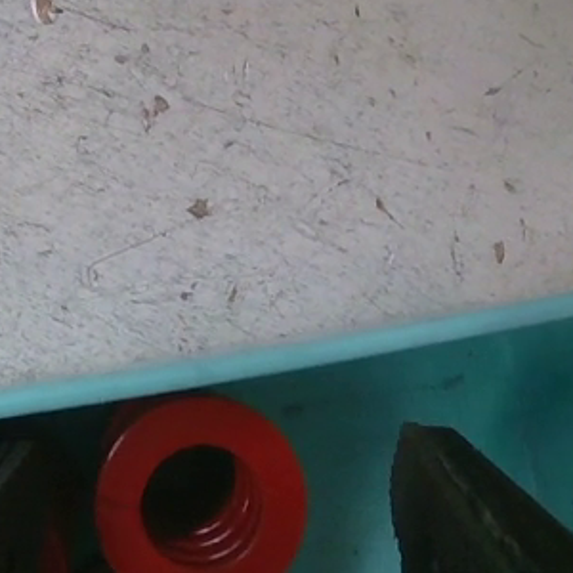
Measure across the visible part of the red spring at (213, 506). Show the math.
Actual span ≈ 3.0 cm
Edge pixels: (96, 506), (306, 506)
Span in pixels = 306 − 96 = 210 px
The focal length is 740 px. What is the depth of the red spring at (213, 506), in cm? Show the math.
Depth = focal length × actual span ÷ span in pixels = 740 × 3.0 ÷ 210 = 10.6 cm
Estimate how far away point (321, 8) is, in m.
0.162
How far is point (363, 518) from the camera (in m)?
0.155
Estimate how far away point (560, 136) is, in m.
0.168
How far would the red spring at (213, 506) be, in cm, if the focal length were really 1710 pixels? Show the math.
Depth = focal length × actual span ÷ span in pixels = 1710 × 3.0 ÷ 210 = 24.4 cm
